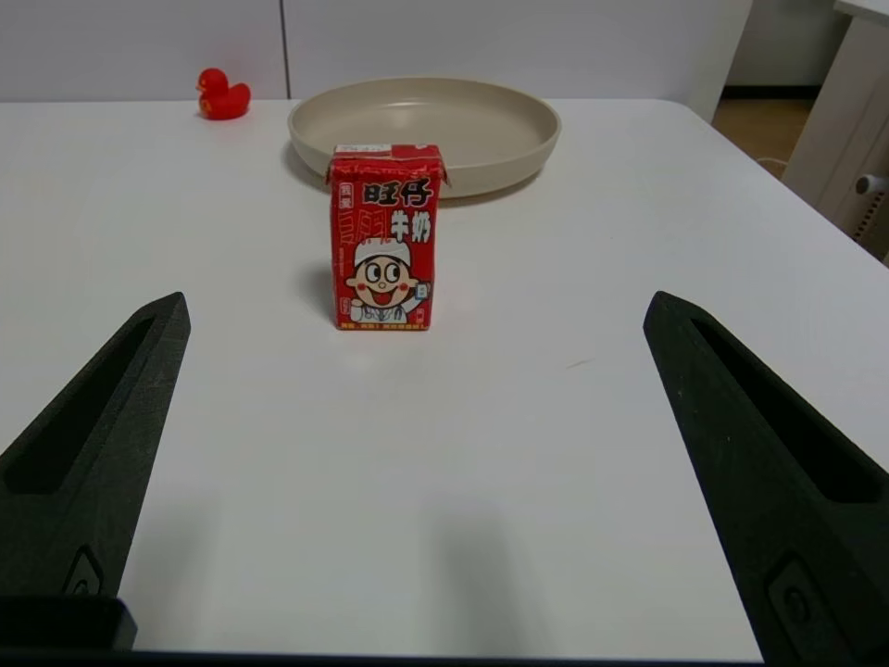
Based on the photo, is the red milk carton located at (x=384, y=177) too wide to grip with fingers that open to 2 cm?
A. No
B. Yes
B

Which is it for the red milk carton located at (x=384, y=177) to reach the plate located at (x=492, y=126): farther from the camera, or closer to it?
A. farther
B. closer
A

